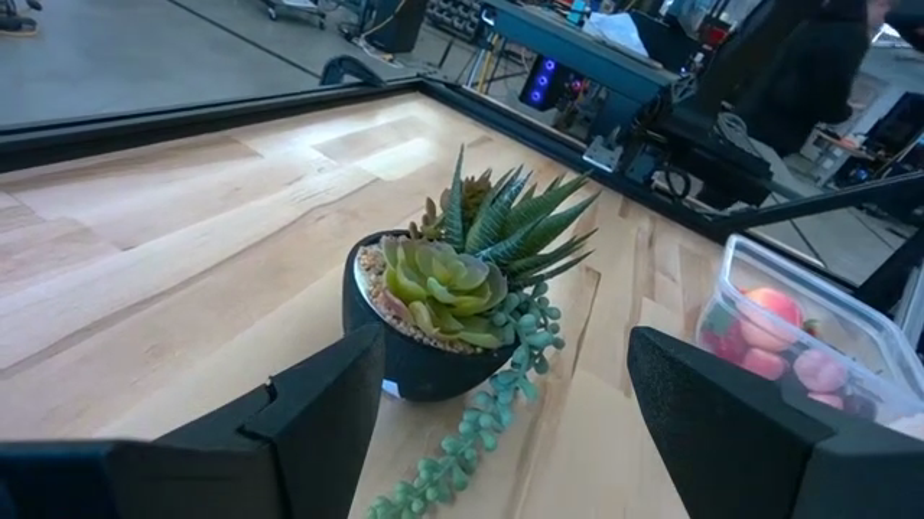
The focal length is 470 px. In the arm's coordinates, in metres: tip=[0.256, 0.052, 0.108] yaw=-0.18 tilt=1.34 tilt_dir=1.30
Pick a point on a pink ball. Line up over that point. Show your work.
Pink ball: pixel (819, 369)
Where the gripper would land: below the picture
Offset right in the picture ≈ 0.300 m
Offset up in the picture ≈ 0.160 m
Picture right, in the arm's axes = (cos(yaw), sin(yaw)) = (cos(-0.18), sin(-0.18)) = (0.984, -0.179)
Picture up, in the arm's axes = (-sin(yaw), cos(yaw)) = (0.179, 0.984)
Move = offset right × picture right + offset up × picture up = 0.300 × (0.984, -0.179) + 0.160 × (0.179, 0.984) = (0.324, 0.104) m
Goal = tip + move = (0.256, 0.052) + (0.324, 0.104) = (0.580, 0.156) m
Distance to move = √(0.324² + 0.104²) = 0.340 m
Lined up already (within 0.02 m)? 0.340 ≥ 0.02, so no
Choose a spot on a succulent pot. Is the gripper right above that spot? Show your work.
Succulent pot: pixel (430, 374)
Where the gripper would land: below the picture
Offset right in the picture ≈ 0.005 m
Offset up in the picture ≈ 0.071 m
Picture right, in the arm's axes = (cos(yaw), sin(yaw)) = (cos(-0.18), sin(-0.18)) = (0.984, -0.179)
Picture up, in the arm's axes = (-sin(yaw), cos(yaw)) = (0.179, 0.984)
Move = offset right × picture right + offset up × picture up = 0.005 × (0.984, -0.179) + 0.071 × (0.179, 0.984) = (0.018, 0.069) m
Goal = tip + move = (0.256, 0.052) + (0.018, 0.069) = (0.274, 0.121) m
Distance to move = √(0.018² + 0.069²) = 0.071 m
Lined up (within 0.02 m)? 0.071 ≥ 0.02, so no
